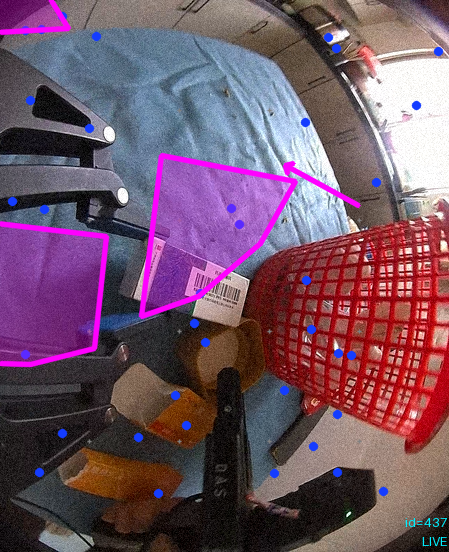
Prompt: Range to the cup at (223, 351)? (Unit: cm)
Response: Depth: 17.4 cm.

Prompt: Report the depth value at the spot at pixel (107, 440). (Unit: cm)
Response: It's 11.2 cm away.

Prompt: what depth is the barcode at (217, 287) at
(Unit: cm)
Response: Close to 13.1 cm.

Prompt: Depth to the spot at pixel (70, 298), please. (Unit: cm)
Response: Roughly 10.9 cm from the viewpoint.

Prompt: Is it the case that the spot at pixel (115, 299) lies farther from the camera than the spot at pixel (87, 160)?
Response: Yes.

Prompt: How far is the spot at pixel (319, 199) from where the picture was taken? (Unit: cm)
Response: Its depth is about 30.2 cm.

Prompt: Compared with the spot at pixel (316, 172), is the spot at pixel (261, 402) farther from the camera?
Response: No.

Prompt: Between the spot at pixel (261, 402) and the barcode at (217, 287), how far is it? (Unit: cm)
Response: My estimate is 17.8 cm.

